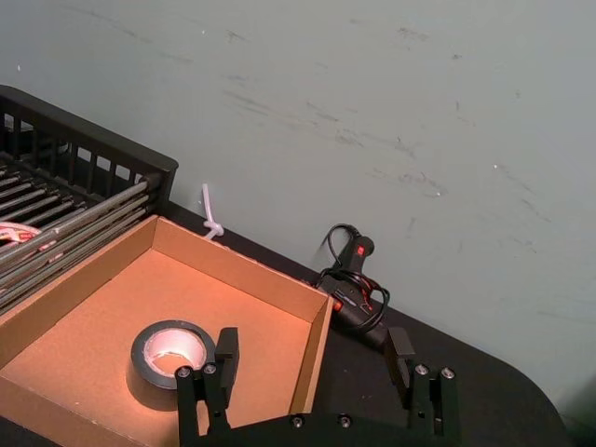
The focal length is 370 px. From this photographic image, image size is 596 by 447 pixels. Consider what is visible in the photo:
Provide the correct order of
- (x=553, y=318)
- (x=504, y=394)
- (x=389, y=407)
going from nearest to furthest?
1. (x=389, y=407)
2. (x=504, y=394)
3. (x=553, y=318)

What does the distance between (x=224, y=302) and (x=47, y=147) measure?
287 millimetres

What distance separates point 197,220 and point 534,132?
38.8cm

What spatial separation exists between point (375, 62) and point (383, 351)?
29.5cm

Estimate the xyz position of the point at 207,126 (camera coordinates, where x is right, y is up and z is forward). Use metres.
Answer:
(-0.111, 0.123, 0.437)

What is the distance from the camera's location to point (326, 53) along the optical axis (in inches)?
14.76

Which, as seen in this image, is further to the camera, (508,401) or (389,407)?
(508,401)

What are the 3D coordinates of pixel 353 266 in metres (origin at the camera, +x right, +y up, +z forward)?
(0.058, -0.041, 0.399)

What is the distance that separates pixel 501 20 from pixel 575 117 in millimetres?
118

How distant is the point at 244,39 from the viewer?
1.272 feet

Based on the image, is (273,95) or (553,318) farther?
(553,318)

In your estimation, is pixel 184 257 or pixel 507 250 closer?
pixel 184 257

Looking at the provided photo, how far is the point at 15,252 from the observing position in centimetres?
21.6

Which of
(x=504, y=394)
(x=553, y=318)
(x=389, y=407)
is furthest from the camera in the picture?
(x=553, y=318)

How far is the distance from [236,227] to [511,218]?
327 mm

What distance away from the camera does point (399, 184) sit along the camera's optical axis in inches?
16.29

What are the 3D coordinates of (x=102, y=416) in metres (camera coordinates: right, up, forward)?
(-0.125, -0.119, 0.230)

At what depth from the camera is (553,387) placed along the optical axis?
1.564 ft

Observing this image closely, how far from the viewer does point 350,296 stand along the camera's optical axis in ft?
1.25

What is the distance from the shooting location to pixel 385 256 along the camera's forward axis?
453mm

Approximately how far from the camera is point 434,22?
0.34 metres

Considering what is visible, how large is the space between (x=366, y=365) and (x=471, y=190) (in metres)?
0.22

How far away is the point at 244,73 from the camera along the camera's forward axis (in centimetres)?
40.1
